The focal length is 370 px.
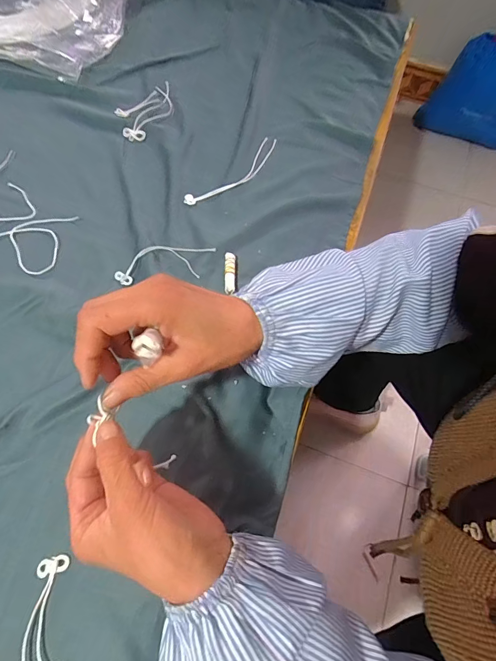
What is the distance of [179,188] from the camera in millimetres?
541

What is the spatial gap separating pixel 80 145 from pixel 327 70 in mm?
475

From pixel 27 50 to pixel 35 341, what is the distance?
580mm

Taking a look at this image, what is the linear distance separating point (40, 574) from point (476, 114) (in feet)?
5.766

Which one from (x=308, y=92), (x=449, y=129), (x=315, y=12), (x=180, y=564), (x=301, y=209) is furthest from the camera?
(x=449, y=129)

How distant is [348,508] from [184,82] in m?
0.911

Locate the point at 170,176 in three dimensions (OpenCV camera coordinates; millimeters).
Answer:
(-114, -230, 559)

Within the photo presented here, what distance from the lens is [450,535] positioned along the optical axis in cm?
26.6

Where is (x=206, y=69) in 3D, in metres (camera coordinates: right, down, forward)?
(-0.076, -0.493, 0.709)

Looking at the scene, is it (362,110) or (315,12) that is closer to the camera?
(362,110)

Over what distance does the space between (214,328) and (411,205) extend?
1.384 m

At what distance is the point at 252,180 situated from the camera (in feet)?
1.775

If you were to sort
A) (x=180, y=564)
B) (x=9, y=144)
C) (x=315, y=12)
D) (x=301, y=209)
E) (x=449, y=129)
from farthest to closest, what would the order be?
(x=449, y=129), (x=315, y=12), (x=9, y=144), (x=301, y=209), (x=180, y=564)

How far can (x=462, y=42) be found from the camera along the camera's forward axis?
1504 millimetres

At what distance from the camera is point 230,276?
0.443 metres

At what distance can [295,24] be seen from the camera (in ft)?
2.569

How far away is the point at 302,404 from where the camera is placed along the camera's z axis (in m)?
0.382

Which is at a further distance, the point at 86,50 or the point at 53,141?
the point at 86,50

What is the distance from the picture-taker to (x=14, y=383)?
0.403m

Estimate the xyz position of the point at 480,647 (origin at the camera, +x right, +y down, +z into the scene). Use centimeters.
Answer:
(13.8, 18.8, 20.5)

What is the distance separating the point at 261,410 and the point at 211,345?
0.492ft

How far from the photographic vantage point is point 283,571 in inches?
9.70

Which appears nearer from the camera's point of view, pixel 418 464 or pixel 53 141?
pixel 53 141
